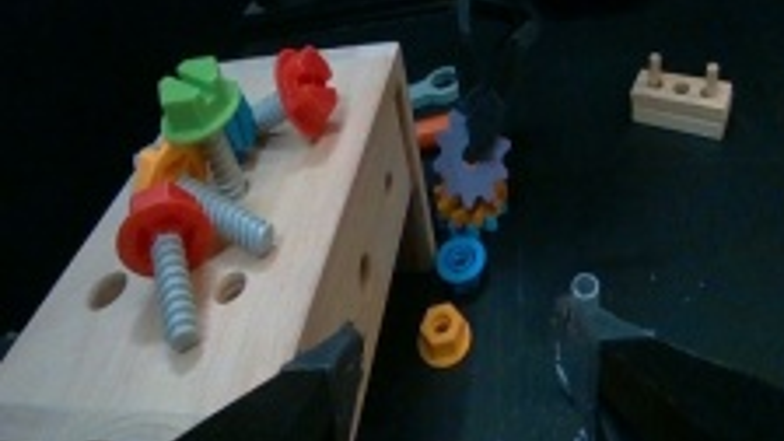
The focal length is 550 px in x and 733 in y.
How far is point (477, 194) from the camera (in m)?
0.39
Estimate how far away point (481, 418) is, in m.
0.32
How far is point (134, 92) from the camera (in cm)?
55.5
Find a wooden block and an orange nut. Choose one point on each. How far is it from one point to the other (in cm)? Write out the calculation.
Wooden block: at (701, 106), depth ~ 41.9 cm
Orange nut: at (442, 341), depth ~ 34.0 cm
Difference in the image plane ~ 23.4 cm
Depth difference = 41.9 - 34.0 = 7.9 cm
Total distance = sqrt(difference in the image plane**2 + depth difference**2) = sqrt(23.4**2 + 7.9**2) = 24.7 cm
